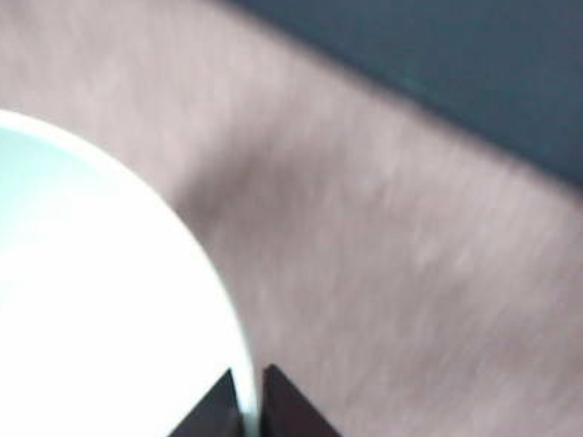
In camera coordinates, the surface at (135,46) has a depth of 0.247 m.
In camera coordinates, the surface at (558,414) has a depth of 0.198 m.
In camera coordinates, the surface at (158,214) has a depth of 0.109 m.
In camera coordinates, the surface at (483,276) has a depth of 0.210 m.
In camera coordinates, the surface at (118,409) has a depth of 0.157 m.
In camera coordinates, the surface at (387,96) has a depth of 0.227 m.
